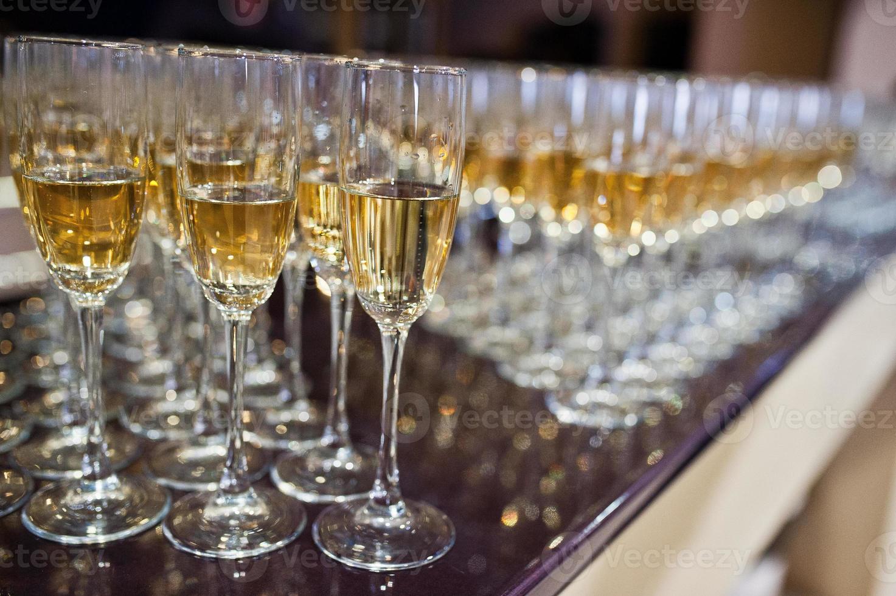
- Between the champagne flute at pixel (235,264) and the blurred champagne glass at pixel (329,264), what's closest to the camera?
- the champagne flute
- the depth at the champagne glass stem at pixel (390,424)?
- about 62.9 cm
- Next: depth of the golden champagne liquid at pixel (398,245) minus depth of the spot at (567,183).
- about -28.9 cm
